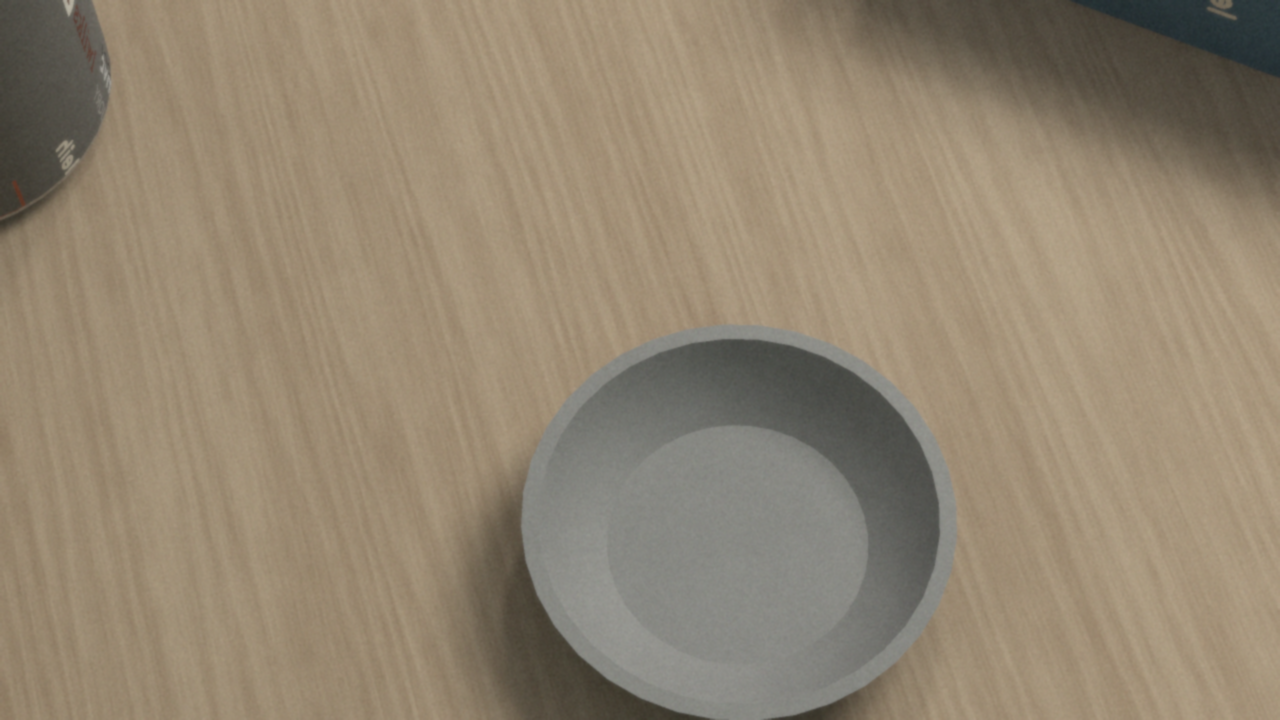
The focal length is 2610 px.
I'd like the distance from the camera to the bowl seen at 739,522. Measure in millimetres. Return JSON. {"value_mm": 472}
How far back from the lens is the spot at pixel 678,486 in millimetres? Return JSON. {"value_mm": 476}
How far from the spot at pixel 60,427 is the bowl seen at 739,522 in millimetres? Return JSON. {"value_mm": 128}
Estimate depth: the spot at pixel 621,79. Measure in millimetres. Return JSON. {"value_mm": 523}
Can you tell if the spot at pixel 908,558 is more than 1000 mm away from the camera? Return JSON. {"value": false}
Quick one: depth of the spot at pixel 60,427 in millimetres? Return JSON. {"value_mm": 487}
